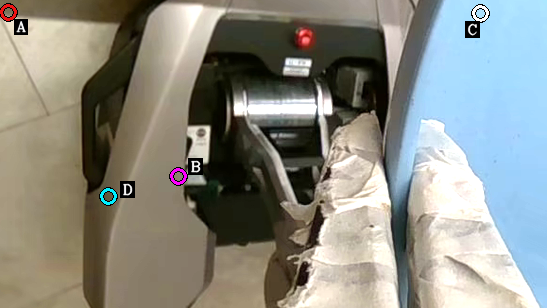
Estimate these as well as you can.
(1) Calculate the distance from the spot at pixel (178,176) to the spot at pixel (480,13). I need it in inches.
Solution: 31.5 inches
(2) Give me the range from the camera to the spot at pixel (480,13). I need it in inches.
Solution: 4.7 inches
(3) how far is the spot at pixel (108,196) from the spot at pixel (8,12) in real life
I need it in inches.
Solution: 12.9 inches
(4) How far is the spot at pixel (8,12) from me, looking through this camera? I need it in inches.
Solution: 38.1 inches
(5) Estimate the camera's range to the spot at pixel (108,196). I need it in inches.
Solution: 34.8 inches
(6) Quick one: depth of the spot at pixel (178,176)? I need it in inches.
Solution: 35.3 inches
